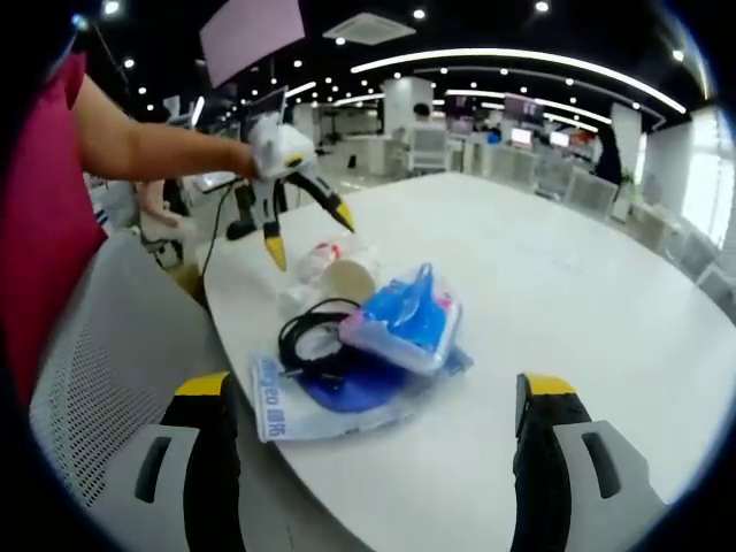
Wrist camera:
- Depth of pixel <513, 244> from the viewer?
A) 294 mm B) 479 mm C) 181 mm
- B)
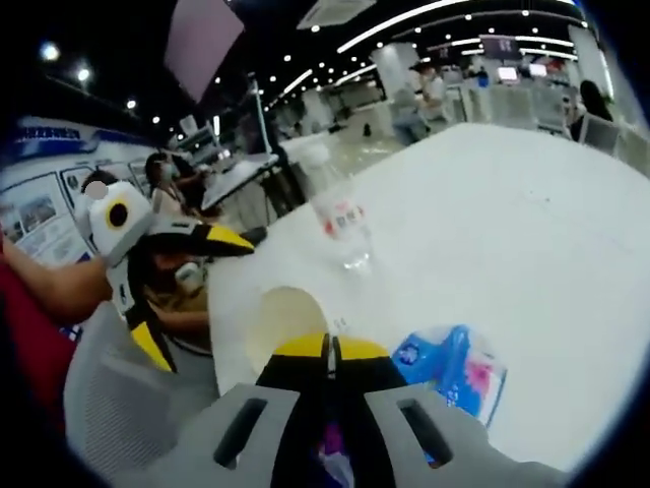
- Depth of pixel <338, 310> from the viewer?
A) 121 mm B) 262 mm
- B)
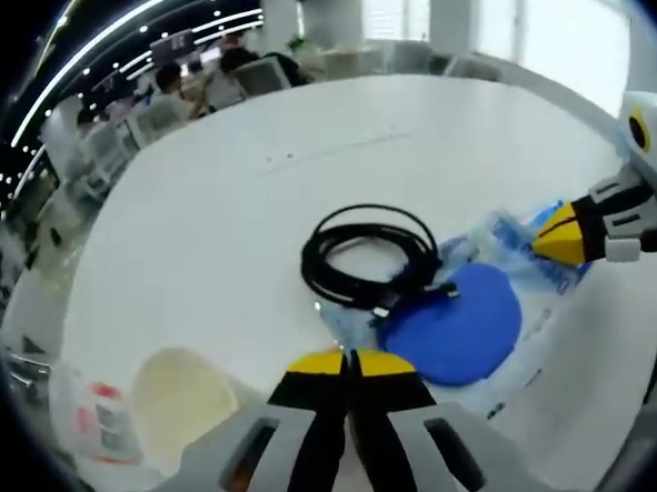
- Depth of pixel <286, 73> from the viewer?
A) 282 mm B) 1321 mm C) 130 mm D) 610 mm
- B)
